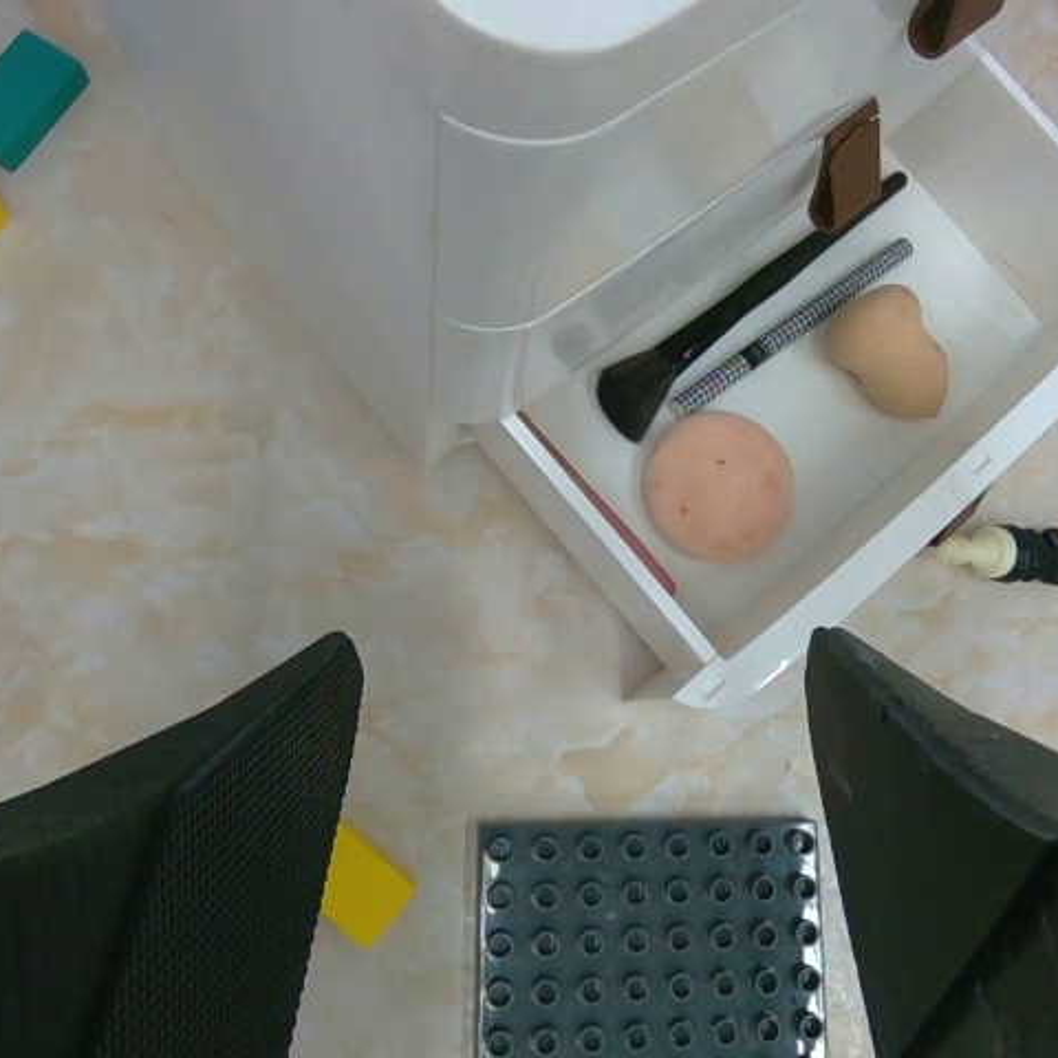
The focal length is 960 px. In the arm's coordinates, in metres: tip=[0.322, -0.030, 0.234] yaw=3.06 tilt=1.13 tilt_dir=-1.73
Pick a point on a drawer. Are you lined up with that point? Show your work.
Drawer: pixel (1043, 276)
Where the gripper would land, going straight down: (492, 723)
Offset right in the picture ≈ 0.225 m
Offset up in the picture ≈ 0.186 m
Picture right, in the arm's axes = (cos(yaw), sin(yaw)) = (cos(3.06), sin(3.06)) = (-0.997, 0.082)
Picture up, in the arm's axes = (-sin(yaw), cos(yaw)) = (-0.082, -0.997)
Move = offset right × picture right + offset up × picture up = 0.225 × (-0.997, 0.082) + 0.186 × (-0.082, -0.997) = (-0.240, -0.167) m
New position = tip + move = (0.322, -0.030) + (-0.240, -0.167) = (0.082, -0.197) m
Length of the move = √((-0.240)² + (-0.167)²) = 0.292 m
Lined up (within 0.02 m)? 0.292 ≥ 0.02, so no
